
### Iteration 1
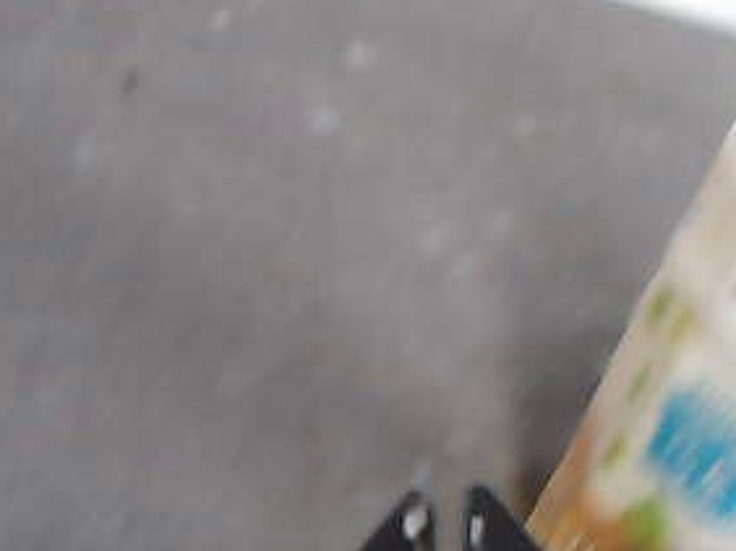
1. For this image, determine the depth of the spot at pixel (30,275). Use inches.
13.9 inches

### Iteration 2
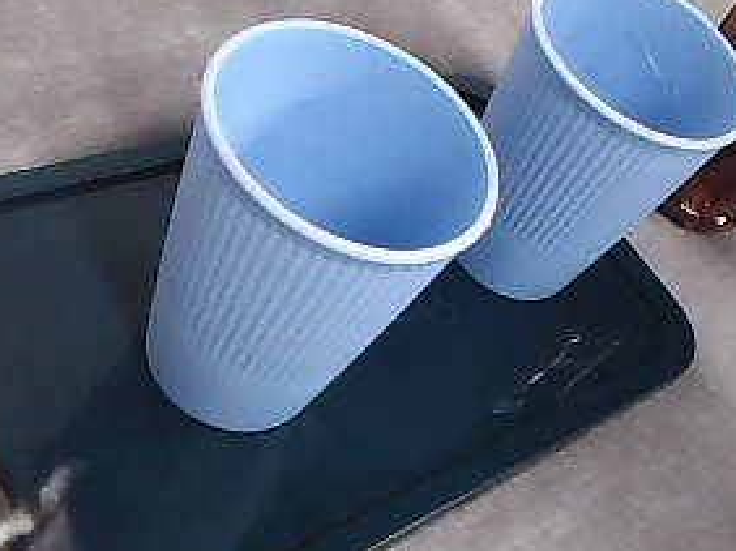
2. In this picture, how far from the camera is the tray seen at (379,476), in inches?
15.2 inches
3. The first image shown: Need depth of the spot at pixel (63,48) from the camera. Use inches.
18.5 inches
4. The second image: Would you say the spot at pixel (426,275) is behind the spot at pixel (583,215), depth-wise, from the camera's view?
No
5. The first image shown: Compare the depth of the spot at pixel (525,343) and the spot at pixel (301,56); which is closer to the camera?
The spot at pixel (525,343)
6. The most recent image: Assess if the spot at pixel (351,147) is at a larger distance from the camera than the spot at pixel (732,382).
No
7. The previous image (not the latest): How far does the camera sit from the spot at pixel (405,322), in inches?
15.3 inches
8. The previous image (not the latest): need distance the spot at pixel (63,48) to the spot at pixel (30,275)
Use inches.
5.8 inches
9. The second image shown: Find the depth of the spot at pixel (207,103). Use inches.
11.6 inches
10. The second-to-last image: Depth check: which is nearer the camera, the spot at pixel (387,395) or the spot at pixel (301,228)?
The spot at pixel (387,395)
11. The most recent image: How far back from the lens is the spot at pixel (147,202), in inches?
16.5 inches
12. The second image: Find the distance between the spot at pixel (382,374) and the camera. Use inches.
16.2 inches
